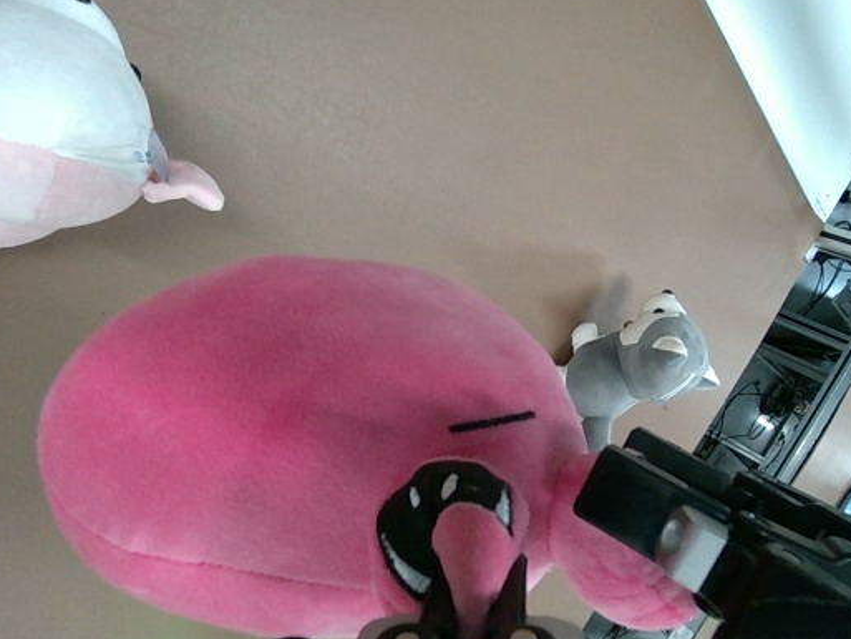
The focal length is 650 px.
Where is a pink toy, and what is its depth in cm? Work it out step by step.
Position in the image: (301, 439)
Opposite edges: (66, 366), (625, 547)
Apparent size = sqrt((625 - 66)^2 + (547 - 366)^2) = 588 px
True size ≈ 19.0 cm
Distance from the camera = focal length * true size / apparent size = 650 * 19.0 / 588 = 21.0 cm
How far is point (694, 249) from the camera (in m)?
0.91
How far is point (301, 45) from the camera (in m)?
0.47
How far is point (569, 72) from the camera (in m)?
0.64
